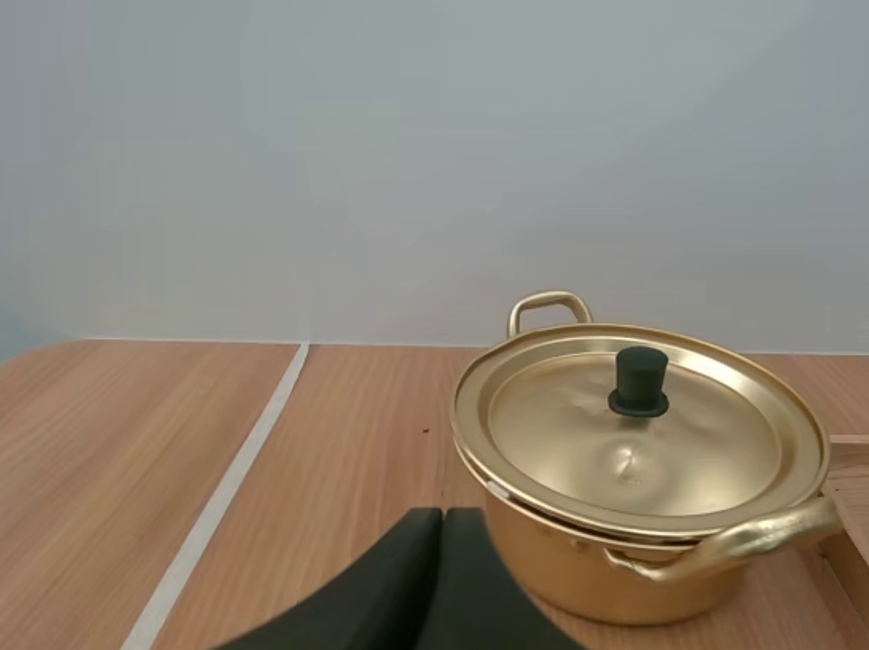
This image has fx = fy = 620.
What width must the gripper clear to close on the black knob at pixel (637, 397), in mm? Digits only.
19
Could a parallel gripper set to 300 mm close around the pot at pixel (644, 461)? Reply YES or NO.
YES
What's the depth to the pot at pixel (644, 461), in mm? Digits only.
257
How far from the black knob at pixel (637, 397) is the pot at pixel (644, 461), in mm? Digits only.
33
